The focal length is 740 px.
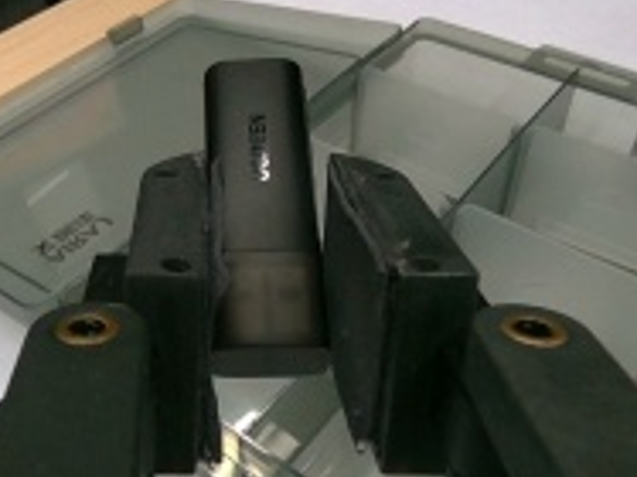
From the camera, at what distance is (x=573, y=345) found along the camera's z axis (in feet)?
0.246

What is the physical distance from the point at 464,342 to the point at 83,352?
3.9 cm

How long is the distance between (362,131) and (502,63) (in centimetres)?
5.8

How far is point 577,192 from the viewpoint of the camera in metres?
0.250

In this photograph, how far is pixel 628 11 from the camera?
0.401 m

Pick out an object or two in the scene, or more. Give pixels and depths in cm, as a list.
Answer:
- black stick (257, 172): 10.7 cm

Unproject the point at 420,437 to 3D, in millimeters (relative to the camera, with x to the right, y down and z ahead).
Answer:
(11, 22, 85)

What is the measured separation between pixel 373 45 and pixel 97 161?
12.4 cm

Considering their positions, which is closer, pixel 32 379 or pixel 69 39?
pixel 32 379

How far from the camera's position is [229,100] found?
4.57 inches

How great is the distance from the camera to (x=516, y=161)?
25.6 cm

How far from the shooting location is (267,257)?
0.100 metres

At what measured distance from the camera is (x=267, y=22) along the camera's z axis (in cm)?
35.2

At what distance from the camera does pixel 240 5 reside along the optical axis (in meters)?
0.361

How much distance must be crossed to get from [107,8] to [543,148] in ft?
0.970

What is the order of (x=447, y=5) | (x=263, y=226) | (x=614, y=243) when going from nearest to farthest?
(x=263, y=226)
(x=614, y=243)
(x=447, y=5)

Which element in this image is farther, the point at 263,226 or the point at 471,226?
the point at 471,226

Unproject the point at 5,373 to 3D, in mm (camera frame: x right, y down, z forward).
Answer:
(-97, 42, 220)
